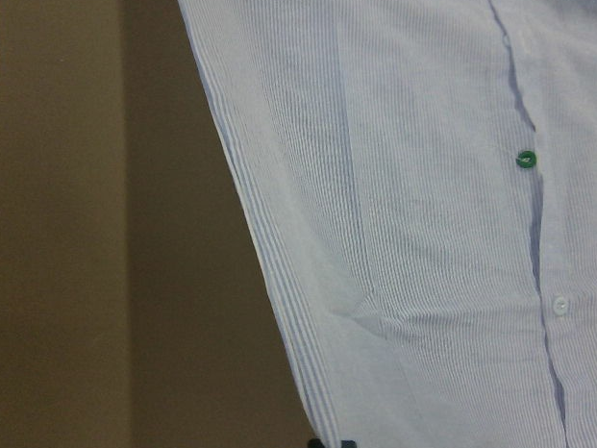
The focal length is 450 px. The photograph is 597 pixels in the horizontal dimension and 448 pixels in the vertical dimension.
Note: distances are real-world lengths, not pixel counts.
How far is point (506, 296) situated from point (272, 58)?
228mm

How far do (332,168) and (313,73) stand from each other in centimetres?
6.9

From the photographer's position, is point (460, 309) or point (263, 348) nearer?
point (263, 348)

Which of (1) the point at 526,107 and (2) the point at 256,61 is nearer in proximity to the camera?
(2) the point at 256,61

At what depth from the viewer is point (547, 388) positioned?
295 millimetres

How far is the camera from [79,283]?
253 millimetres

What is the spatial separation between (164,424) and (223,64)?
0.203 meters

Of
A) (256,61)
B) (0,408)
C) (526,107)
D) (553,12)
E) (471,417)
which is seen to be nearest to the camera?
(0,408)

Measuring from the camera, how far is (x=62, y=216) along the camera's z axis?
0.257 m

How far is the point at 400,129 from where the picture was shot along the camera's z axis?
0.314 meters

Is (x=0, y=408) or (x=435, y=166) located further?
(x=435, y=166)

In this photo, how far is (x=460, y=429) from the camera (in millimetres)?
277

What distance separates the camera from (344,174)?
300 millimetres

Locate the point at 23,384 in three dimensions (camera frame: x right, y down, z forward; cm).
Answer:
(-14.6, 8.5, 23.7)

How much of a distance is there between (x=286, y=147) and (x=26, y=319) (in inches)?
7.19

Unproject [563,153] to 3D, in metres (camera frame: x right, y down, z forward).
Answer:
(0.201, -0.054, 0.337)

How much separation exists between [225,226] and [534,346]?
0.728ft

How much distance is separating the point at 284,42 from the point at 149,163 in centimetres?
12.7

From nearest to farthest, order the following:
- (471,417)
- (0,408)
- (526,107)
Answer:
(0,408)
(471,417)
(526,107)

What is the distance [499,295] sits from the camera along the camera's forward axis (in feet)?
0.985

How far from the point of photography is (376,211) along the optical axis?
298 millimetres

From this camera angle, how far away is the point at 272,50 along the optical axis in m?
0.310

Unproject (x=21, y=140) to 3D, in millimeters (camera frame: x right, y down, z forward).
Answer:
(-160, -48, 259)
